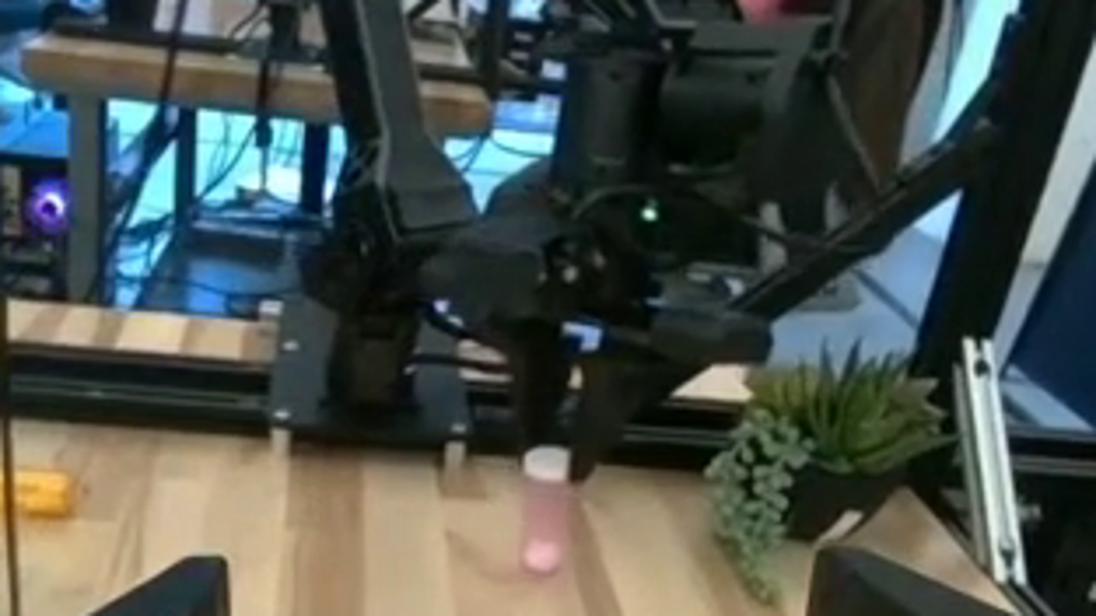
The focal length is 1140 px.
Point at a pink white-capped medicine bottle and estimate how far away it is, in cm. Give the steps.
Position in the image: (548, 470)
Edges: (548, 449), (548, 572)
Span in the image = 572 - 449 = 123 px
Real span: about 6.8 cm
Depth = focal length * real span / span in the image = 1140 * 6.8 / 123 = 63.0 cm
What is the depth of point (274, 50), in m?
1.941
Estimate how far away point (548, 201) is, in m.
0.534
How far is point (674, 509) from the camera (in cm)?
68.8
